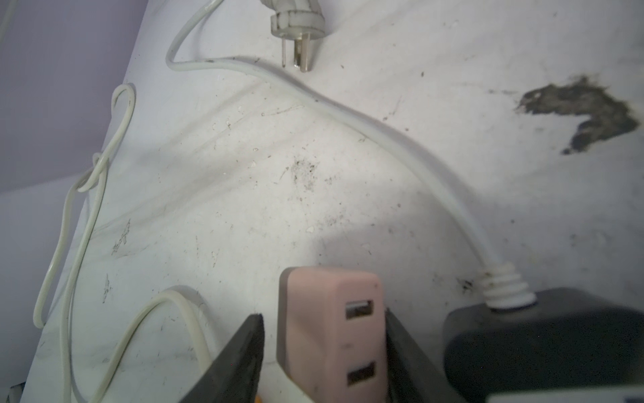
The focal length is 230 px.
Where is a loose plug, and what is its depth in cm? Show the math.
Pixel: (296, 24)
Edge pixels: (279, 37), (325, 22)
Apparent size = √((325 − 279)² + (37 − 22)²) = 48 px
Real size ≈ 3.0 cm
Distance = focal length × real size ÷ apparent size = 230 × 3.0 ÷ 48 = 14.4 cm
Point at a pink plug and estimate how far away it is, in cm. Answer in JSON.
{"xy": [330, 330], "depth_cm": 7.1}
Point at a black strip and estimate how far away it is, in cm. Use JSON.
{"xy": [540, 343], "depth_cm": 5.6}
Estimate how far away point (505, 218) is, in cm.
8.8
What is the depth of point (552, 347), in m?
0.055
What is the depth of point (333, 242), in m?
0.123
